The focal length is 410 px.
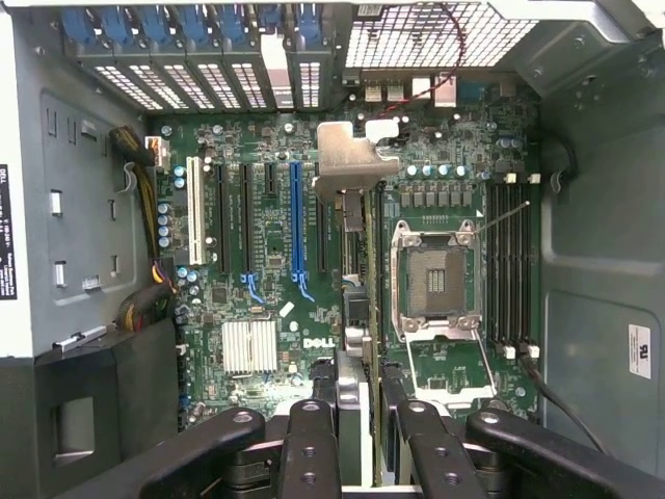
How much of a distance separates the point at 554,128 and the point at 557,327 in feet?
0.526

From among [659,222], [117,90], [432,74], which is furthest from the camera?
[432,74]

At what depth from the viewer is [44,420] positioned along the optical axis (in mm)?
199

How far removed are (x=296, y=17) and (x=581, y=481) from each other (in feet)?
0.755

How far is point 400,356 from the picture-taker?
1.131 ft

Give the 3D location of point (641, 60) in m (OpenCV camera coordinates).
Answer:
(0.172, -0.107, 0.224)

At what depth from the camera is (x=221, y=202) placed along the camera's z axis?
0.333 meters

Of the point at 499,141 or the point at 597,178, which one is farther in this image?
the point at 499,141

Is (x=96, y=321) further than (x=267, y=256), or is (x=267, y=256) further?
(x=267, y=256)

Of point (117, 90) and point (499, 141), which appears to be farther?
point (499, 141)

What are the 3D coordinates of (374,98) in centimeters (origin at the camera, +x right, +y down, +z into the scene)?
(3.4, -12.4, 32.3)

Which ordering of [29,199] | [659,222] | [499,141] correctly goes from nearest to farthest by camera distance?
[29,199] < [659,222] < [499,141]

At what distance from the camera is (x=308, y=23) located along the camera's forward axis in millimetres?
217

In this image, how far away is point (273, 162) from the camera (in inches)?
13.21

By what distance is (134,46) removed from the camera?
0.736 feet

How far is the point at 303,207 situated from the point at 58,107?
0.578 ft

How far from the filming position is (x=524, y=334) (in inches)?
13.60

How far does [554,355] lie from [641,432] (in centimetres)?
9.6

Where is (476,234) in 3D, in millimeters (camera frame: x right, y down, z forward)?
(122, -17, 344)

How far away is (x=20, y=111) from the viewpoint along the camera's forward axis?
19.4 centimetres

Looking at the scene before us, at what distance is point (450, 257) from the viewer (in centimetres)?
34.3

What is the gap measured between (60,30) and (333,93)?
179mm

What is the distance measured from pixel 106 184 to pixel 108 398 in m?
0.138
